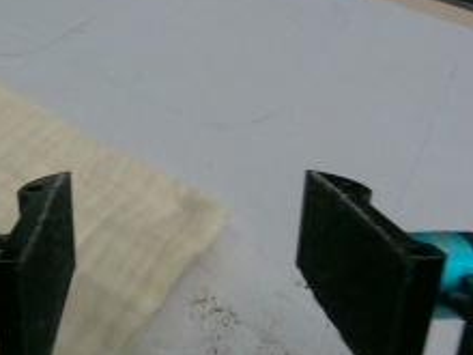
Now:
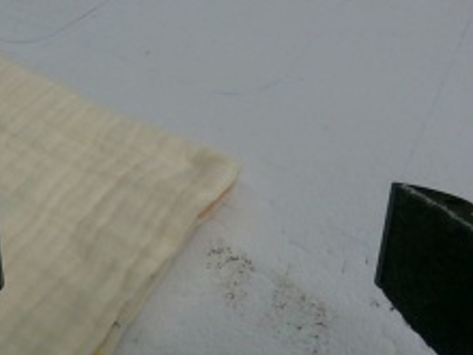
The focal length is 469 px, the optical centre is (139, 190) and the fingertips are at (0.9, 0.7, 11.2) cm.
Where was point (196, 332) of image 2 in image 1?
out of view
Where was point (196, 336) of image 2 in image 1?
out of view
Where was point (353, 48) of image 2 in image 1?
[344, 84]
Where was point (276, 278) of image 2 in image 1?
[260, 333]
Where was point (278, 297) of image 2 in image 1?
[261, 354]
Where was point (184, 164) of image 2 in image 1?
[172, 206]
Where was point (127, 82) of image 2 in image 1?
[116, 111]
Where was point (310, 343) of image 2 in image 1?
out of view
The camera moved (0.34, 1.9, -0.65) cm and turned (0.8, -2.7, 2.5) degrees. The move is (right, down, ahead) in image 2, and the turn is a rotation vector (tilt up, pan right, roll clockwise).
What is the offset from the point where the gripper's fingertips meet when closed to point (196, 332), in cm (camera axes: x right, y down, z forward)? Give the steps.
In image 1: out of view, so can't triangulate
Estimated depth ≈ 15.6 cm
Right of the camera = (x - centre x) × depth / focal length = (196 - 139) × 15.6 / 469 = 1.9 cm
Down from the camera = (y - centre y) × depth / focal length = (332 - 190) × 15.6 / 469 = 4.7 cm
From the fingertips = (right, down, depth) - fingertips = (1.9, 4.7, 15.6) - (0.9, 0.7, 11.2) = (1.0, 4.0, 4.4) cm
Is that point where the fingertips would close? no
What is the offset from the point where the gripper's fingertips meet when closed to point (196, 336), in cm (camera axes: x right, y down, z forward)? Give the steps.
In image 1: out of view, so can't triangulate
Estimated depth ≈ 15.5 cm
Right of the camera = (x - centre x) × depth / focal length = (196 - 139) × 15.5 / 469 = 1.9 cm
Down from the camera = (y - centre y) × depth / focal length = (336 - 190) × 15.5 / 469 = 4.8 cm
From the fingertips = (right, down, depth) - fingertips = (1.9, 4.8, 15.5) - (0.9, 0.7, 11.2) = (1.0, 4.1, 4.3) cm
Is that point where the fingertips would close? no
